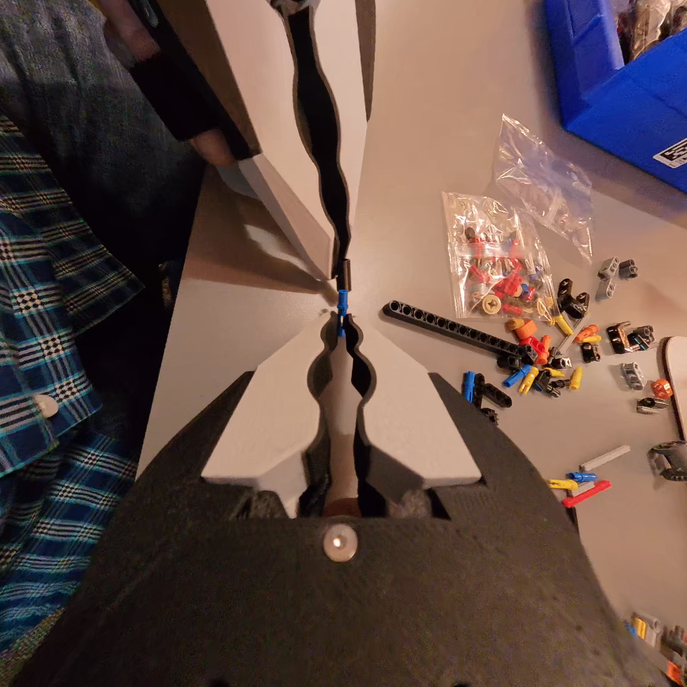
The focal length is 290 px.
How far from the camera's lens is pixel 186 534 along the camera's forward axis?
0.054 m

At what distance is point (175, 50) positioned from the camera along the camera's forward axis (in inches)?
3.08

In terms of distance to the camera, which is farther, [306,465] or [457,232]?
[457,232]

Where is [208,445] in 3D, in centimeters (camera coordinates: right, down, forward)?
(-3.3, 2.5, 7.0)

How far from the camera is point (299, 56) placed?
10.5 cm

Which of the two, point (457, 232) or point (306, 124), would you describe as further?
point (457, 232)

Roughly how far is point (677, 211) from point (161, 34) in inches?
20.10

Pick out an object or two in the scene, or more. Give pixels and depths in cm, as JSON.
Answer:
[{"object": "black tube", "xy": [344, 273], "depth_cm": 14.7}, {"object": "empty bag", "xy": [542, 186], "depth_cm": 23.1}, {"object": "blue pin", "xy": [342, 303], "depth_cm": 14.6}, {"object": "blue box", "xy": [632, 93], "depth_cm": 23.9}]

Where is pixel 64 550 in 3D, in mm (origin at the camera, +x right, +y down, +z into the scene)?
(-164, 121, 169)

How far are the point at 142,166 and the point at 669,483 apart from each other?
497mm

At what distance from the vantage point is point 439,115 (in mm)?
219

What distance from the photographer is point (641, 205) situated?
0.306 meters

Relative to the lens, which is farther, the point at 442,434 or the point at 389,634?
the point at 442,434

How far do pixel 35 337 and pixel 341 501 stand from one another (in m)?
0.150

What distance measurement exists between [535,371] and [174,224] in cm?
31.8

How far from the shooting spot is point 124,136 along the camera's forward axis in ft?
0.737

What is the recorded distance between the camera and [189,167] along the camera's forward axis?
0.848 ft

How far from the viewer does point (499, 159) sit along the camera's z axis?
0.764ft
